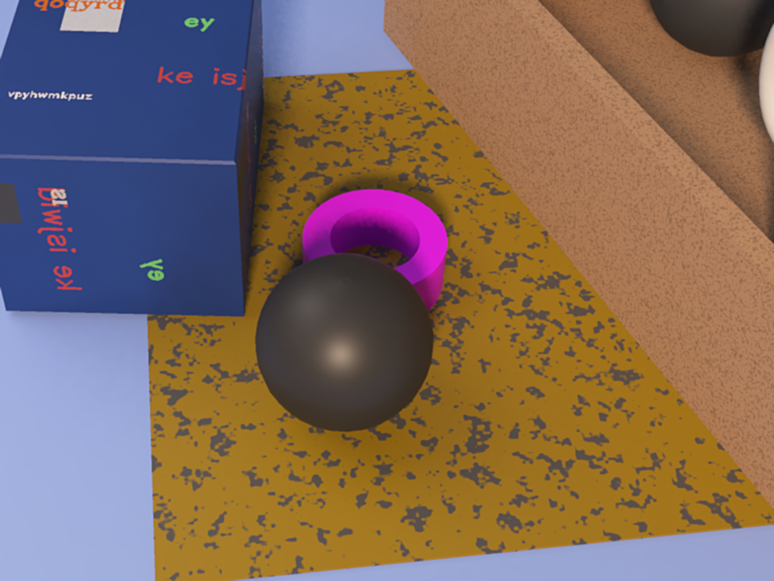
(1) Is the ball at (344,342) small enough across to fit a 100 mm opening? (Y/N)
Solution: Y.
